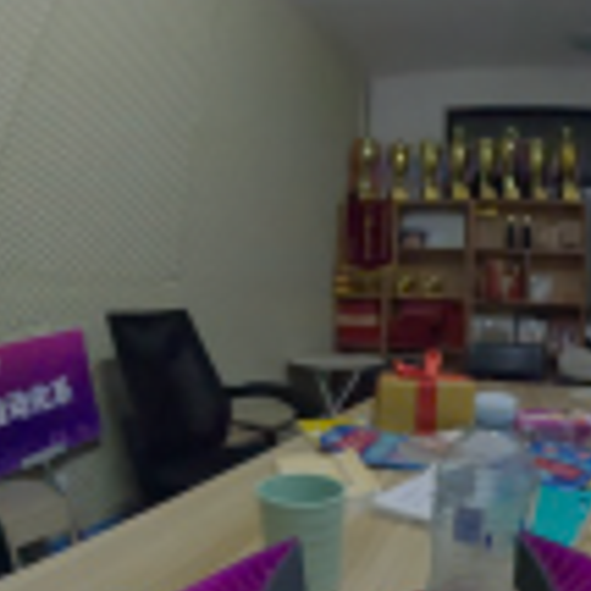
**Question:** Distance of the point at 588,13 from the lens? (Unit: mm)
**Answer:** roughly 2301 mm

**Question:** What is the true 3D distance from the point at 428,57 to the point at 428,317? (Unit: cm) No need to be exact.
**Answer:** roughly 210 cm

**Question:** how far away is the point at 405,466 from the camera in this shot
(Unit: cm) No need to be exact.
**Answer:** roughly 74 cm

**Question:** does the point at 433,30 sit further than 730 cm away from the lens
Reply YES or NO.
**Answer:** NO

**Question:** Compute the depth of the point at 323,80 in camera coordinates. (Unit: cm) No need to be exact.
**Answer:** roughly 330 cm

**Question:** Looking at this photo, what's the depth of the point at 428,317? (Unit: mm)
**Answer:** roughly 3354 mm

